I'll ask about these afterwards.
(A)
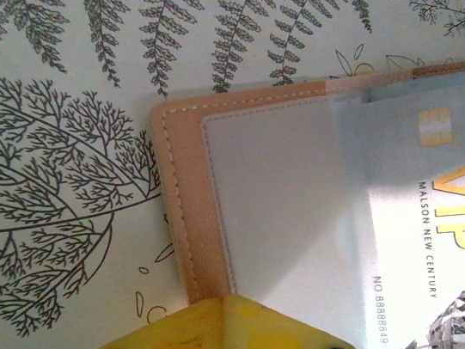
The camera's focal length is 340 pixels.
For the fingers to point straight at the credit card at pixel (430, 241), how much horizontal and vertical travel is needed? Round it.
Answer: Shift it 3 in right and 0 in up.
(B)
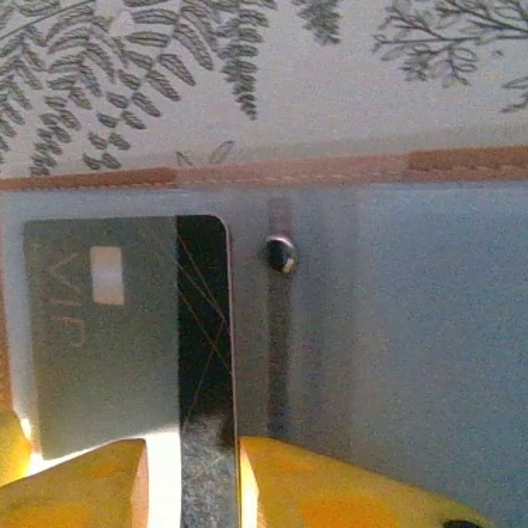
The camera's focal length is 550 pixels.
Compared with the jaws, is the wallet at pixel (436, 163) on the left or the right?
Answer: Right, as far as I can tell.
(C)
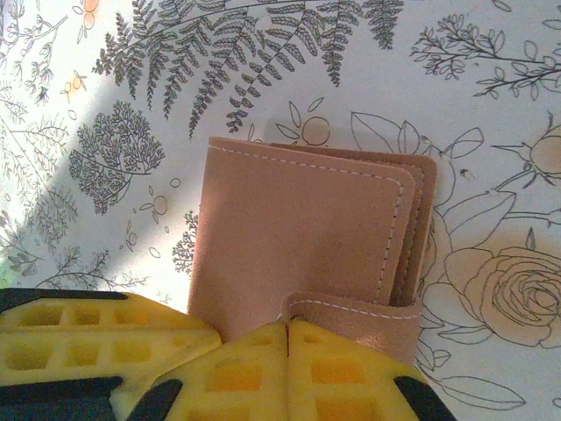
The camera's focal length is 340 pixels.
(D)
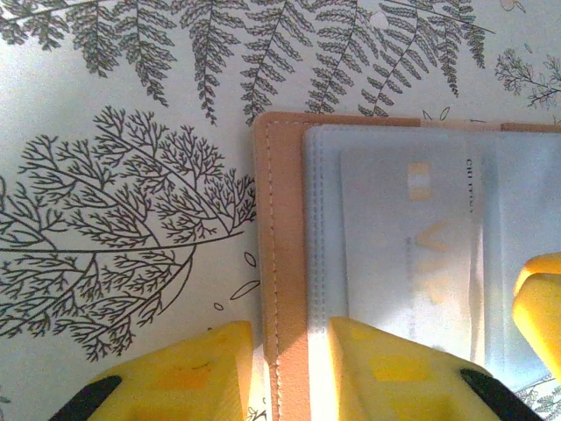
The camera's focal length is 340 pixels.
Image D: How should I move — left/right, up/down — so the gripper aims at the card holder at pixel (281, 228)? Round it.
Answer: Jog 0 in left and 1 in up.
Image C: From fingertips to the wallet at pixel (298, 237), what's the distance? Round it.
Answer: roughly 1 in
